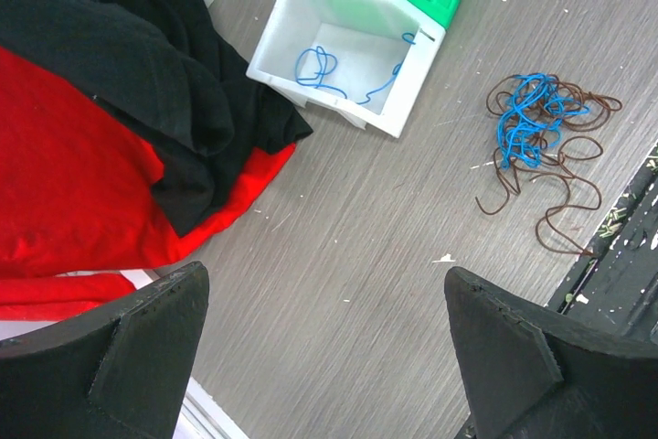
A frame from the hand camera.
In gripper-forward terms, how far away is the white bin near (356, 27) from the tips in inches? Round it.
Estimated 15in.
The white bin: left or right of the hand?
My answer: right.
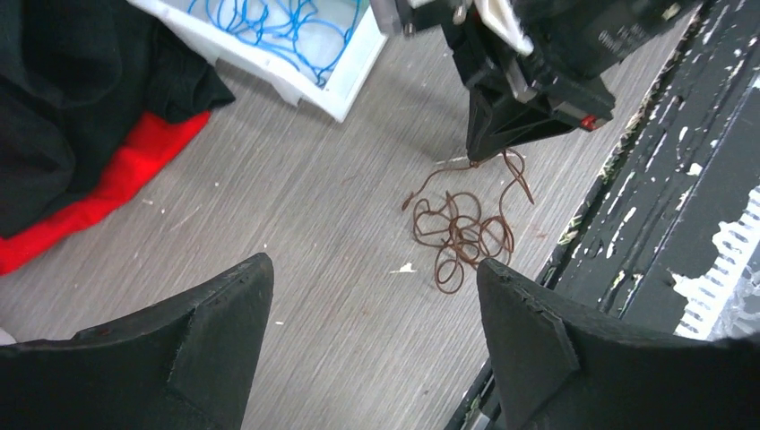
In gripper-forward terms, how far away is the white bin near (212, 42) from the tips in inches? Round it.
Estimated 8in.
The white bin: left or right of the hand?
My answer: left.
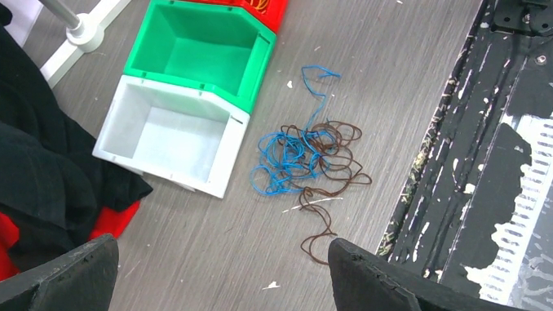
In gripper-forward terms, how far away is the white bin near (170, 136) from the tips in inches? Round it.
Estimated 13in.
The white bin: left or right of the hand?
My answer: left.
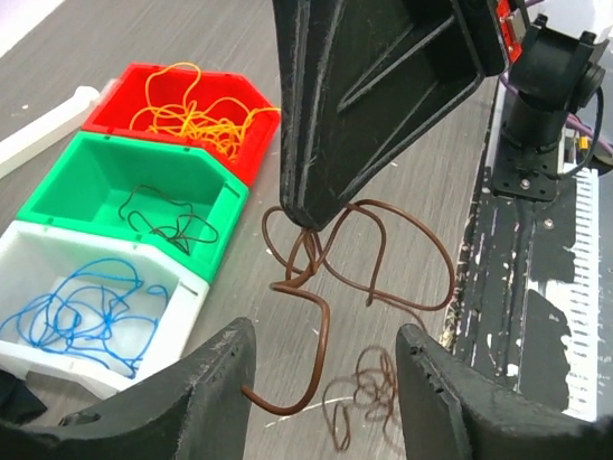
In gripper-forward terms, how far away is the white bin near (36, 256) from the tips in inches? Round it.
Estimated 9in.
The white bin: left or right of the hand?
My answer: left.
